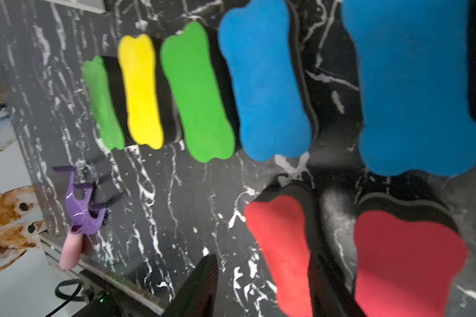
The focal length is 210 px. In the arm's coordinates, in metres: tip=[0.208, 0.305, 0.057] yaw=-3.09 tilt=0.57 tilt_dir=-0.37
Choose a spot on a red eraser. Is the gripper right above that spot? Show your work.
Red eraser: at (280, 241)
Where the gripper would land: (286, 236)
Gap right in the image ≈ -0.003 m
Gap up in the image ≈ -0.004 m
Image right, in the arm's axes = (cos(yaw), sin(yaw)) = (cos(-3.09), sin(-3.09)) = (-0.999, -0.052)
Image up, in the arm's axes = (-sin(yaw), cos(yaw)) = (0.052, -0.999)
Move = gap right × image right + gap up × image up = -0.003 × (-0.999, -0.052) + (-0.004) × (0.052, -0.999) = (0.003, 0.004) m
New position = tip + move = (0.208, 0.305) + (0.003, 0.004) = (0.211, 0.309) m
Length of the move = √(0.003² + 0.004²) = 0.005 m
Lined up (within 0.02 m)? 0.005 < 0.02, so yes
